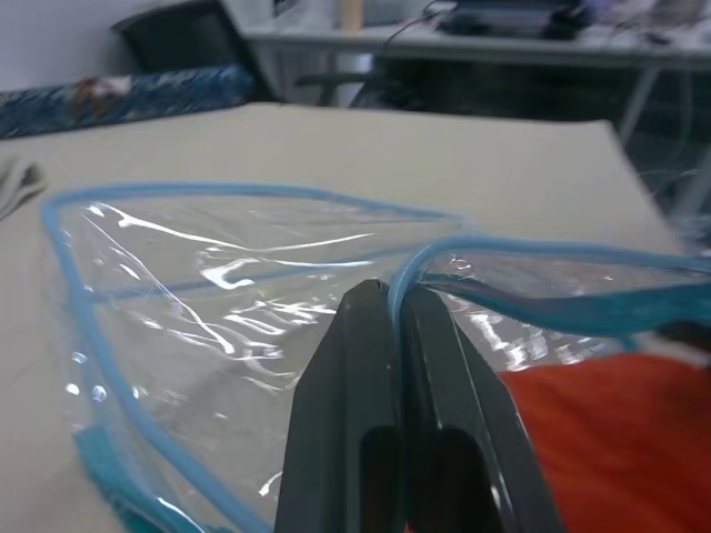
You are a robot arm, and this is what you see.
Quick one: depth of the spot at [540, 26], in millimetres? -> Depth: 1007 millimetres.
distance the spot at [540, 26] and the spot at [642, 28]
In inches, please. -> That's roughly 9.4 inches.
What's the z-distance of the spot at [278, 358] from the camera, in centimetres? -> The depth is 23.8 centimetres.
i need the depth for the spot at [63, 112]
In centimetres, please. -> 57.9 centimetres, roughly.
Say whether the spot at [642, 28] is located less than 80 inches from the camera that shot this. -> yes
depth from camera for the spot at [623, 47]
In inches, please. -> Close to 36.8 inches.
